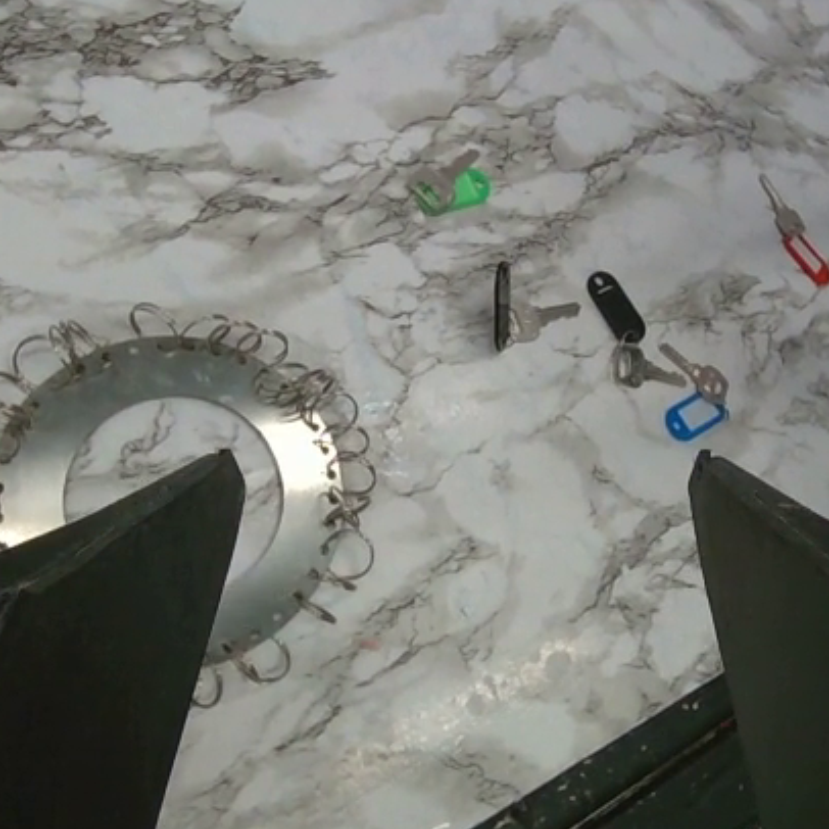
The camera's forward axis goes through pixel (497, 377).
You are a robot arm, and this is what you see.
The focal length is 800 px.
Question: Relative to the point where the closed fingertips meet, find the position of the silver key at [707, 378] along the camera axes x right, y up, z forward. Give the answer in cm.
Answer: 13.6, 1.8, 34.4

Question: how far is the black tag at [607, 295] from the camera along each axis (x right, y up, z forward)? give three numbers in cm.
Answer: 6.5, 4.9, 47.3

